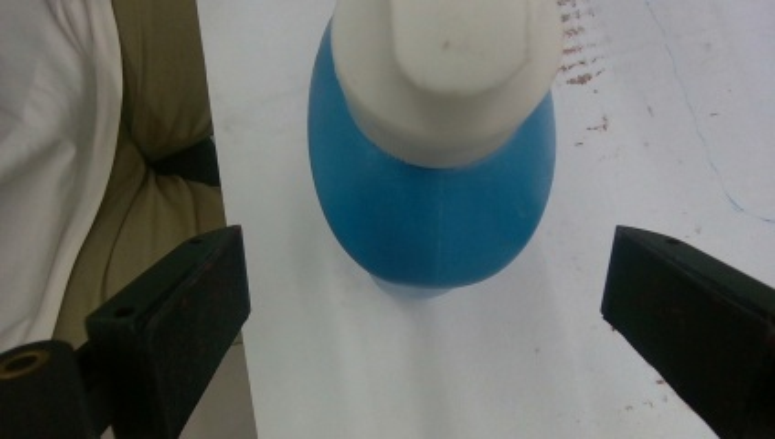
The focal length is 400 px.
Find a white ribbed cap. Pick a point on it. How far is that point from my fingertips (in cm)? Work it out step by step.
Where the fingertips would meet: pixel (418, 242), depth ≈ 11.2 cm
White ribbed cap: pixel (448, 63), depth ≈ 4.4 cm
Ahead = object depth − fingertip depth = 4.4 − 11.2 = -6.8 cm
Right of the fingertips ≈ -0.2 cm
Down from the fingertips ≈ -2.4 cm
Total distance = √(ahead² + right² + down²) = √((-6.8)² + (-0.2)² + (-2.4)²) = 7.2 cm
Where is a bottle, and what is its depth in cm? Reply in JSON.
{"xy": [432, 119], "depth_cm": 5.0}
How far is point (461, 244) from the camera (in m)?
0.076
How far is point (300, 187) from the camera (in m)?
0.248
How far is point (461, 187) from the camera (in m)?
0.069
